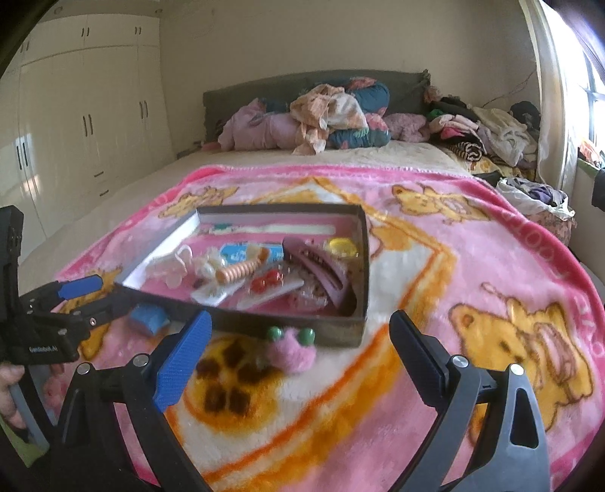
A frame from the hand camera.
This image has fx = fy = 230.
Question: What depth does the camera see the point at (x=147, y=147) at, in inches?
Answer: 82.5in

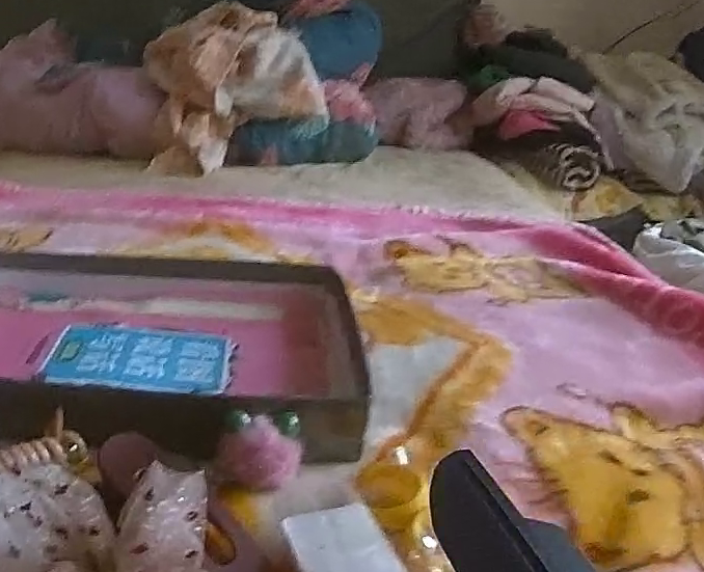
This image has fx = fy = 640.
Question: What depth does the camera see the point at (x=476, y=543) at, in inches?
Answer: 4.0in

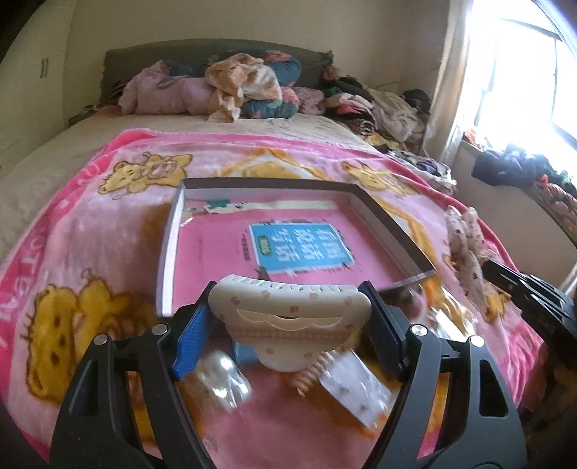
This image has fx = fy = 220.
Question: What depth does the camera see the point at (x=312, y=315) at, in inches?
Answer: 3.4in

